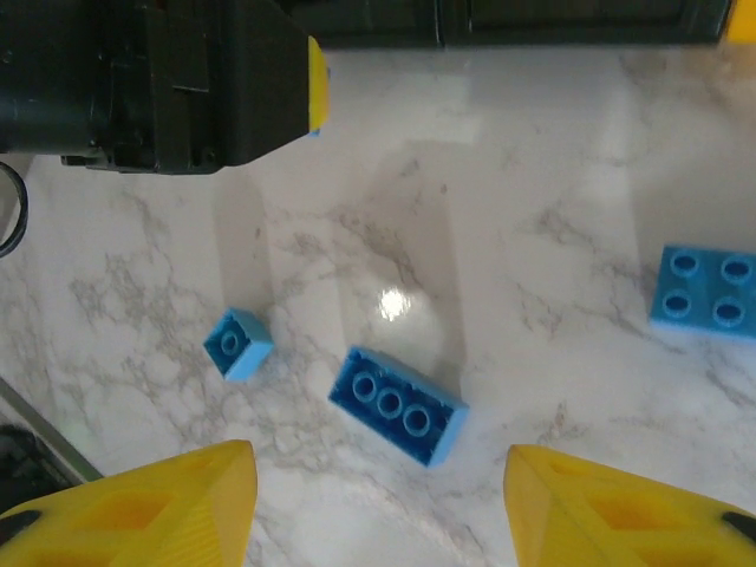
Prompt: If the arm must approach the small blue brick at (386, 395) from the side without crossing over the long blue lego at (704, 286) in the image, should it come from the right or left?
Response: left

Prompt: For someone opposite the camera, to bring the long blue lego at (704, 286) closer to the small blue brick at (386, 395), should I say move it to your right or left?
Response: right

